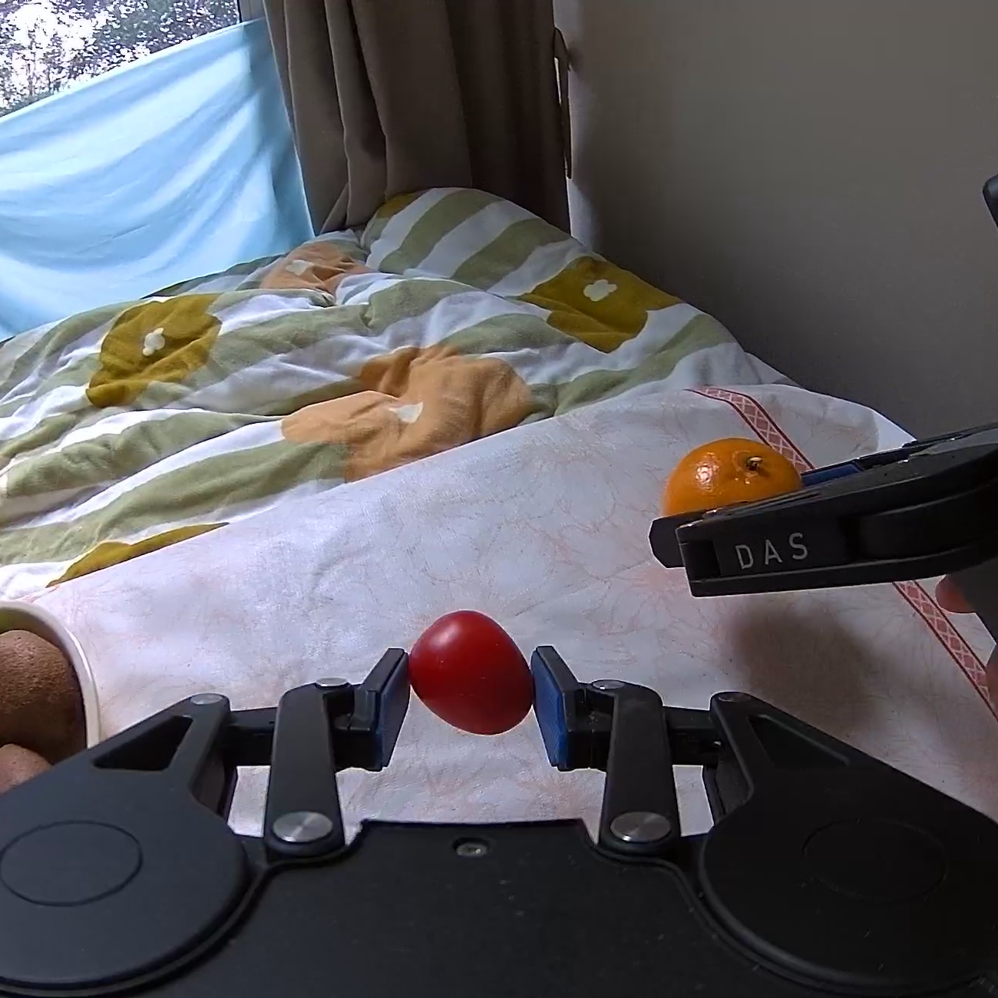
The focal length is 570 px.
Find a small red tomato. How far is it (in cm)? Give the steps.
Location: (471, 682)
Opposite edges: (426, 629), (519, 722)
Size in pixels = sqrt((519 - 426)^2 + (722 - 629)^2) = 132 px
Real size: about 3.4 cm
Distance = focal length * real size / size in pixels = 570 * 3.4 / 132 = 14.7 cm
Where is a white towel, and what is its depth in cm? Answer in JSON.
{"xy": [343, 569], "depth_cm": 26.9}
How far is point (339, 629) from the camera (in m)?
0.245
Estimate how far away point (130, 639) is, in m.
0.245
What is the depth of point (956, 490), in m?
0.077
